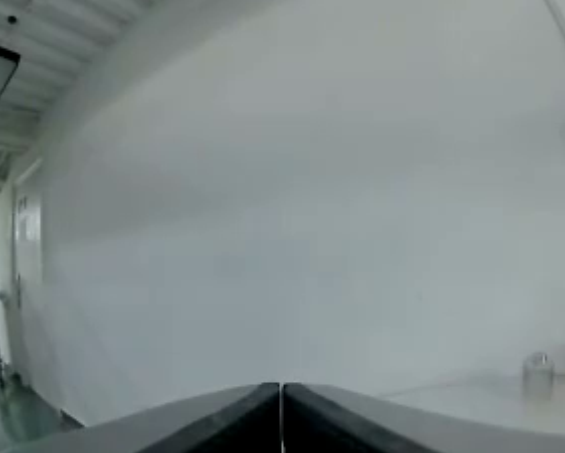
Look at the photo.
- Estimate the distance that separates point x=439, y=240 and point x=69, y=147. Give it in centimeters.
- 231.9 cm.
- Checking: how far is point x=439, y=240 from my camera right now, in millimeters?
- 713 mm.
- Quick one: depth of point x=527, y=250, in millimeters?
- 602 mm.
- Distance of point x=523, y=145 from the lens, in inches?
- 24.3 in.
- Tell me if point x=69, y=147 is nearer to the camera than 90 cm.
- No.
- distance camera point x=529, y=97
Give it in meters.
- 0.609 m.
